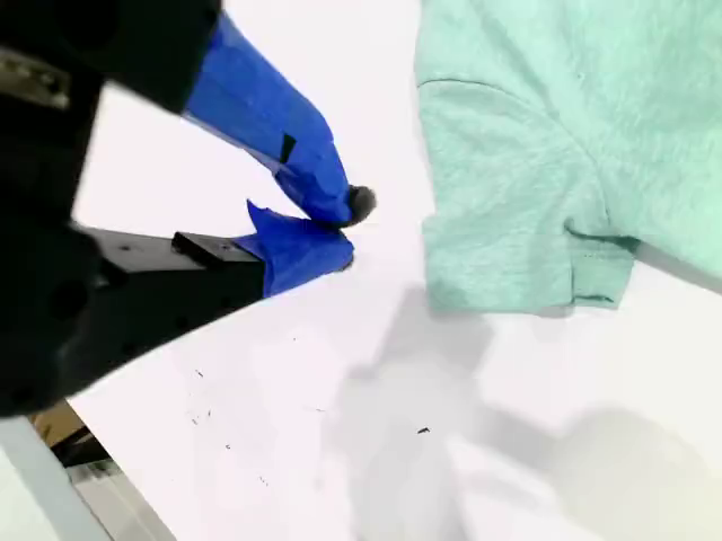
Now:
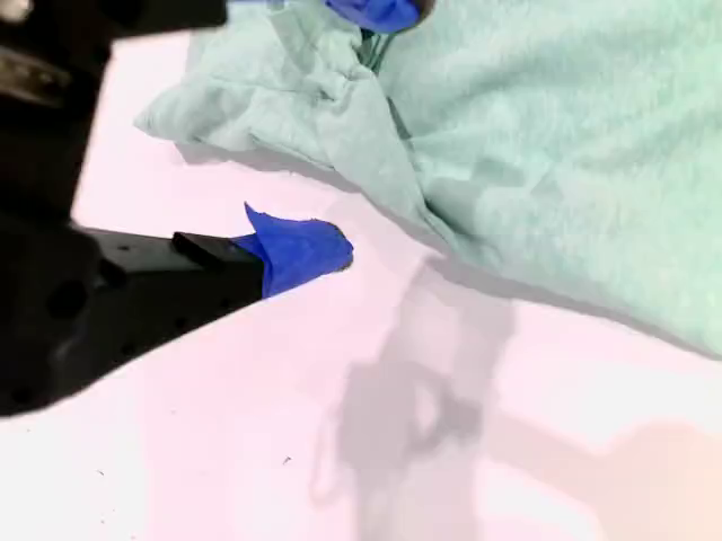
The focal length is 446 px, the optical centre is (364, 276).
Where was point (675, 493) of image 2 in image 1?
out of view
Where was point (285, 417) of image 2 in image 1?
[433, 377]
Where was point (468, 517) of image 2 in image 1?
out of view
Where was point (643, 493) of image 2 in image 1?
out of view
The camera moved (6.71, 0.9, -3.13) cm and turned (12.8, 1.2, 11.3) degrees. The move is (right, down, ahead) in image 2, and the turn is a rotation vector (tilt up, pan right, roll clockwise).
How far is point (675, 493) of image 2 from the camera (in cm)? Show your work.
Same point in image 1: out of view, so can't triangulate
Depth by eye: about 10.8 cm
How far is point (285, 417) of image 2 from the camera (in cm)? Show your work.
Same point in image 1: (433, 377)
Lens distortion: small
Without the rotation = (433, 377) rotated by (-12.8, -1.2, -11.3) degrees = (458, 472)
Parallax in x = 458 - 285 = 173 px
Pixels from centre = 458 - 364 = 94 px
Depth = (focal length * move right - pixels from centre * move ahead) / parallax = (446 * 6.71 - 94 * (-3.13)) / 173 = (2992.66 - (-294.22)) / 173 = 3286.88 / 173 = 19.0 cm
